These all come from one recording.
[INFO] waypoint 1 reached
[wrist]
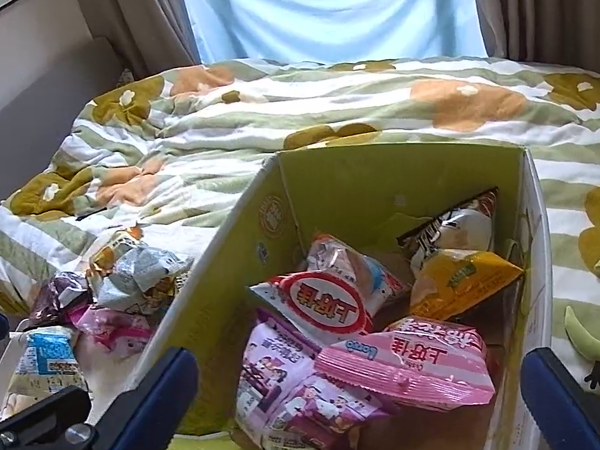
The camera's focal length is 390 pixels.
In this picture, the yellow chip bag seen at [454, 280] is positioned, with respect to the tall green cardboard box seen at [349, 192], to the right.
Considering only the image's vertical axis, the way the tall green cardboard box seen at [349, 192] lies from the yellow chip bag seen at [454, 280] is up.
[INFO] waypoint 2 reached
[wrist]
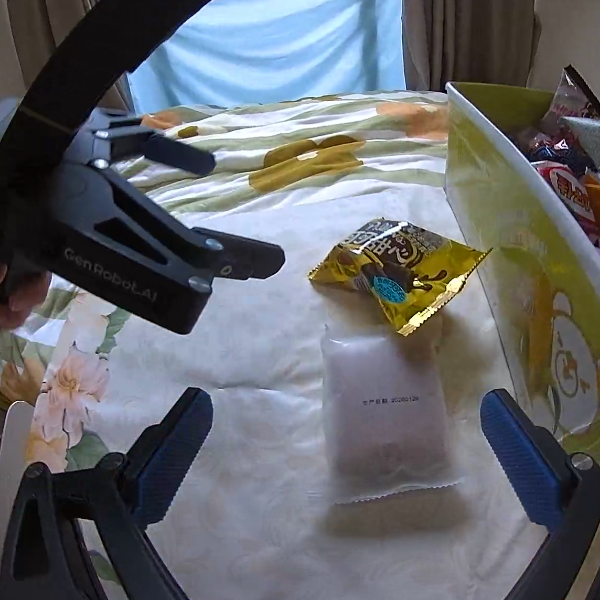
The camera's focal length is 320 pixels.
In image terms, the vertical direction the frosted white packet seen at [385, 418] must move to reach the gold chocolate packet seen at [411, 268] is up.
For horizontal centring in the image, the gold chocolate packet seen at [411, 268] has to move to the left.
